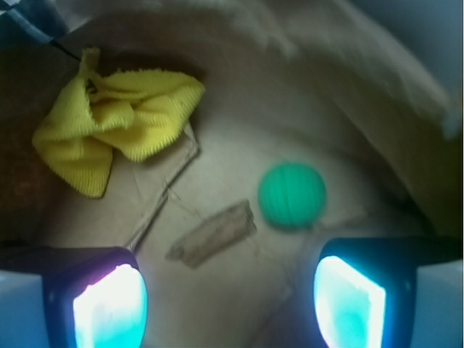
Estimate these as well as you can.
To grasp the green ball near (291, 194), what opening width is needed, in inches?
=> About 1.7 in.
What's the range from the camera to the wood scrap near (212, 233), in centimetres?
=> About 16.3 cm.
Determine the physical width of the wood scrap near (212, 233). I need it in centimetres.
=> About 2.3 cm.
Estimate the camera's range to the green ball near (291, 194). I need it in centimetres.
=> About 15.5 cm.
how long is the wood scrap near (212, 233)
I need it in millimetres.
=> About 65 mm.
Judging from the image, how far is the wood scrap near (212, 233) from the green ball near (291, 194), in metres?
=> About 0.059 m.
